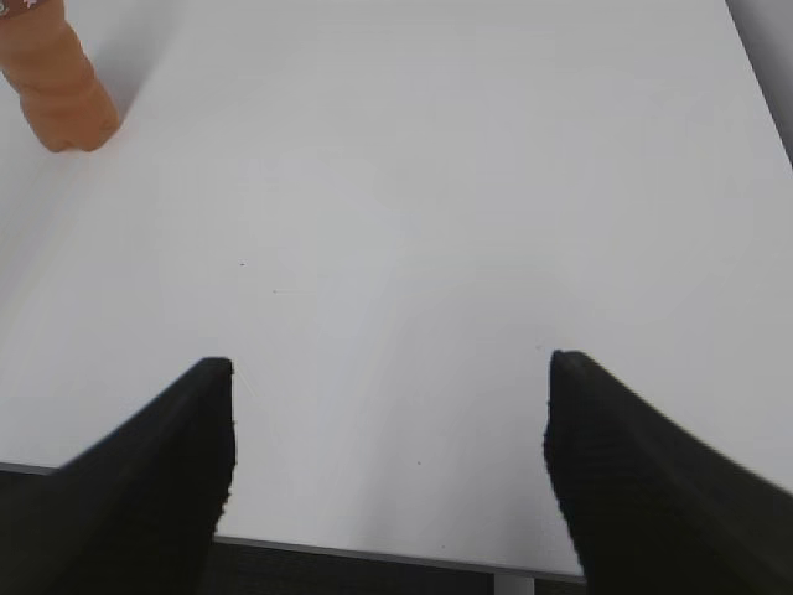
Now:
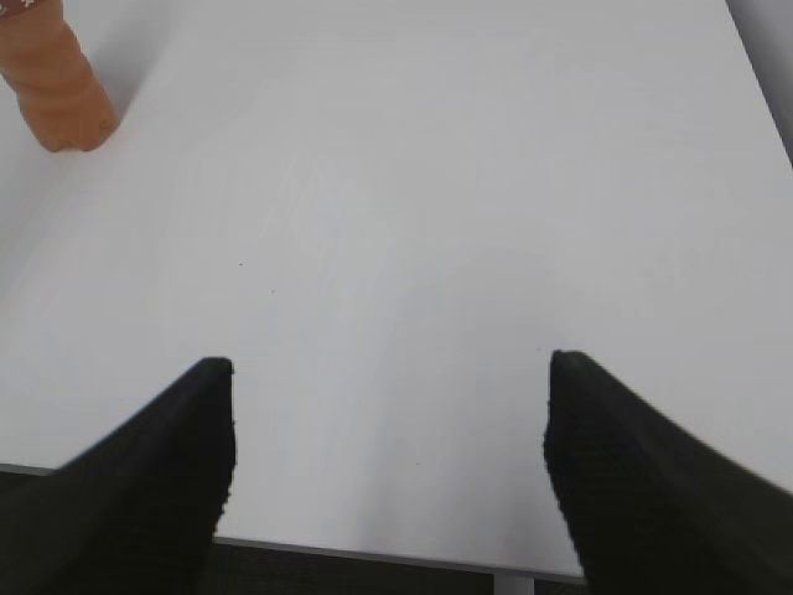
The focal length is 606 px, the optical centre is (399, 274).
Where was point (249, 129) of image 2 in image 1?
[250, 129]
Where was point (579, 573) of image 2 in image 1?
[578, 572]
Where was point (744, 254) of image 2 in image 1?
[744, 255]
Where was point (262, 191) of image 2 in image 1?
[263, 191]
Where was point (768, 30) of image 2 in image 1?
[769, 30]
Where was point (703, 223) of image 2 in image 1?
[703, 224]
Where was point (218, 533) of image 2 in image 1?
[219, 533]
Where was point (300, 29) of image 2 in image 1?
[301, 29]
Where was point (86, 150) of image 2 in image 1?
[87, 151]
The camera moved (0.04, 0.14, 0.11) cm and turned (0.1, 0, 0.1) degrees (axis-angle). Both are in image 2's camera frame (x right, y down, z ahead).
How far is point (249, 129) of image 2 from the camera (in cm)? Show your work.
Same point in image 1: (250, 129)
Lens distortion: small
With the camera's turn undone = (250, 129) rotated by (-0.1, 0, -0.1) degrees = (250, 130)
Shift in x = 250 - 249 = 1 px, too small to triangulate
Depth by eye ≈ 48.8 cm
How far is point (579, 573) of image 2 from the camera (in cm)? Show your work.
Same point in image 1: (578, 572)
Lens distortion: small
With the camera's turn undone = (578, 572) rotated by (-0.1, 0, -0.1) degrees = (579, 573)
Shift in x = 579 - 579 = 0 px, too small to triangulate
Depth by eye ≈ 30.3 cm
